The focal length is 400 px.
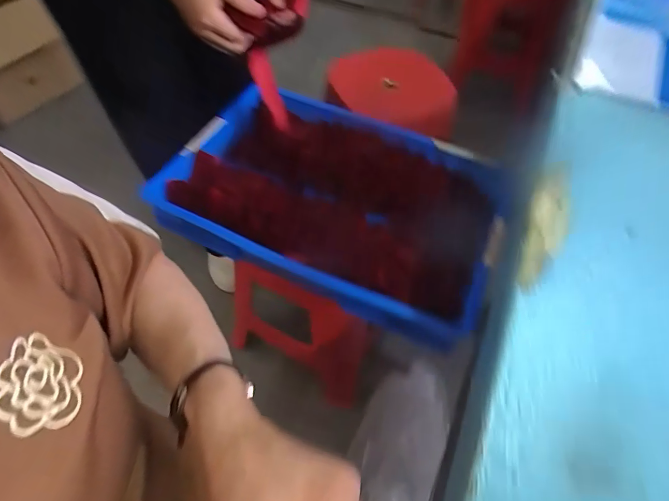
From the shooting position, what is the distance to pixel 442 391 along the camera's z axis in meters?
0.895

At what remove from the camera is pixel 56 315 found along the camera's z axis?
0.699 feet

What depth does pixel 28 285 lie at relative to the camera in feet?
0.655

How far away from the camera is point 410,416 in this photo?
909 mm

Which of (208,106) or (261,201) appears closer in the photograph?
(261,201)

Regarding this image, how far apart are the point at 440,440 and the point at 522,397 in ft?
2.077

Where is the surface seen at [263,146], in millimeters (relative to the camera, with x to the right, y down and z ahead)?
(-139, -204, 785)

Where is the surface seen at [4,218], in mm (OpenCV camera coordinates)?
(-166, -16, 200)

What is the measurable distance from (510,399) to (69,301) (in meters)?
0.310

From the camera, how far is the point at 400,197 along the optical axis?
0.738 metres

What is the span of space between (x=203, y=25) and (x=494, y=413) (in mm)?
533

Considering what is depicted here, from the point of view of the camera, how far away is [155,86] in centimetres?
117.7

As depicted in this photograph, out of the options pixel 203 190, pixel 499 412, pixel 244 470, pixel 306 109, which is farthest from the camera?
pixel 306 109

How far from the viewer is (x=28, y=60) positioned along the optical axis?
4.958 ft

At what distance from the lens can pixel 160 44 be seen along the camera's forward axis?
3.601 feet

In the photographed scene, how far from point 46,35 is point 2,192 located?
1.716 meters

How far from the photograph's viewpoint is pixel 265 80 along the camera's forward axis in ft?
2.332

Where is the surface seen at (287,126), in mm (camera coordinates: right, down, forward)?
(-91, -239, 765)

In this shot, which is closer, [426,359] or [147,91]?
[426,359]

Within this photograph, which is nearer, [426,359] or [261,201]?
[261,201]

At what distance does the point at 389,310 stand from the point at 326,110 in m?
0.448

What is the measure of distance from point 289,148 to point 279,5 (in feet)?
0.863

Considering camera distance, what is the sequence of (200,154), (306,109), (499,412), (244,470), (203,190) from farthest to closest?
(306,109)
(200,154)
(203,190)
(499,412)
(244,470)
